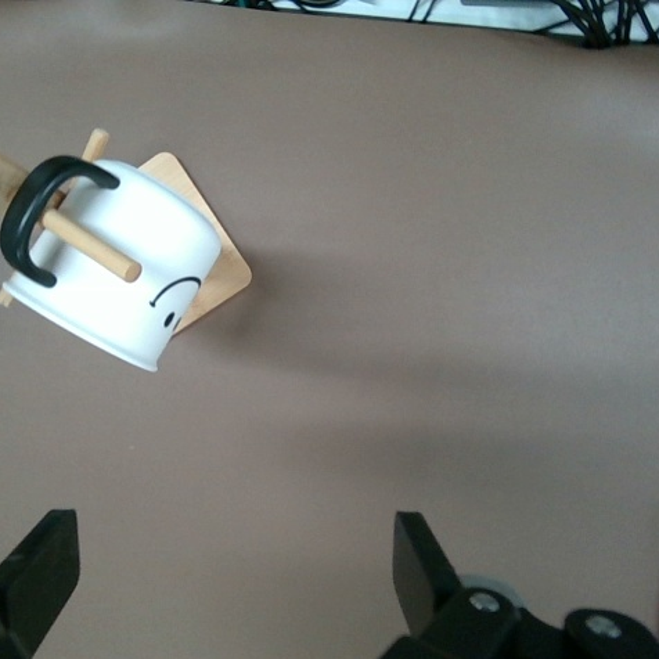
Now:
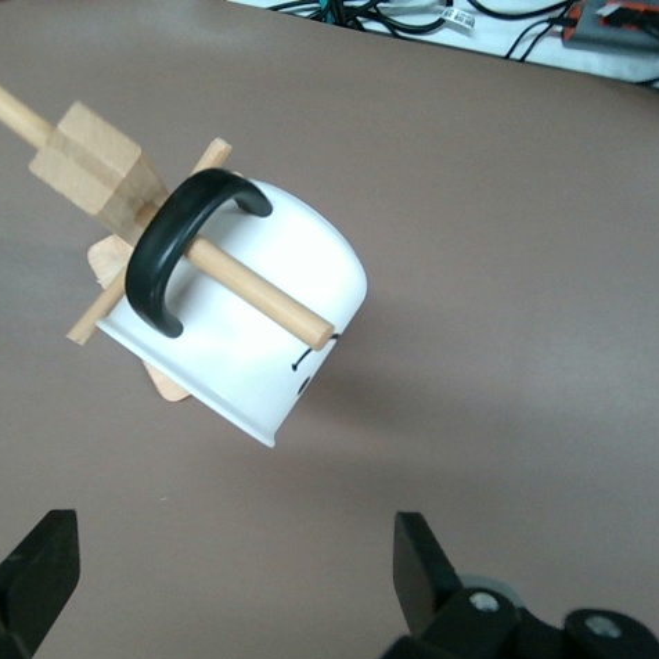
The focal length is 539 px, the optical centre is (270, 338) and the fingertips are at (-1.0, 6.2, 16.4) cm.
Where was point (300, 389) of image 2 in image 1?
[166, 322]
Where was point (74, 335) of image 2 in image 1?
[0, 299]
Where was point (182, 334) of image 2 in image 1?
[56, 284]
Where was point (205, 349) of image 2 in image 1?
[76, 295]
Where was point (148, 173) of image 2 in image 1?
[3, 165]
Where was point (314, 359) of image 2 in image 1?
[174, 298]
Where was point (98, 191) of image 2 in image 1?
out of view
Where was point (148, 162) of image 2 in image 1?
[0, 157]
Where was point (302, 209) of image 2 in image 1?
[145, 180]
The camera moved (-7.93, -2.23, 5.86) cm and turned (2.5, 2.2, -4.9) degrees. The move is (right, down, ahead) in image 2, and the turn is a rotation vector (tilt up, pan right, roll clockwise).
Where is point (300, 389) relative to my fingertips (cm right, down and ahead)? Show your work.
Match in image 1: (166, 322)
Lens distortion: small
Without the rotation = (166, 322) rotated by (-2.5, -2.2, 4.9) degrees = (145, 336)
Disparity in x = 145 − 300 = -155 px
Pixels from centre = 145 − 270 = -125 px
Depth = (focal length × move right − pixels from centre × move ahead) ÷ disparity = (539 × (-7.93) − (-125) × 5.86) ÷ (-155) = (-4274.27 − (-732.5)) ÷ (-155) = -3541.77 ÷ (-155) = 22.9 cm
Right of the camera = (x − centre x) × depth ÷ focal length = (300 − 270) × 22.9 ÷ 539 = 1.3 cm
Down from the camera = (y − centre y) × depth ÷ focal length = (389 − 338) × 22.9 ÷ 539 = 2.2 cm
Offset = (right, down, depth) − fingertips = (1.3, 2.2, 22.9) − (-1.0, 6.2, 16.4) = (2.3, -4.0, 6.5) cm
Would the fingertips close on that exact spot? no
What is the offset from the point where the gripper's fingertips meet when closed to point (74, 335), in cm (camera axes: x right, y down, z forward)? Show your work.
Match in image 1: (0, 299)
Lens distortion: small
Without the rotation = (0, 299) rotated by (-2.5, -2.2, 4.9) degrees = (-22, 298)
Disparity in x = -22 − 74 = -96 px
Pixels from centre = -22 − 270 = -292 px
Depth = (focal length × move right − pixels from centre × move ahead) ÷ disparity = (539 × (-7.93) − (-292) × 5.86) ÷ (-96) = (-4274.27 − (-1711.12)) ÷ (-96) = -2563.15 ÷ (-96) = 26.7 cm
Right of the camera = (x − centre x) × depth ÷ focal length = (74 − 270) × 26.7 ÷ 539 = -9.7 cm
Down from the camera = (y − centre y) × depth ÷ focal length = (335 − 338) × 26.7 ÷ 539 = -0.1 cm
Offset = (right, down, depth) − fingertips = (-9.7, -0.1, 26.7) − (-1.0, 6.2, 16.4) = (-8.7, -6.3, 10.3) cm
Would the fingertips close on that exact spot? no
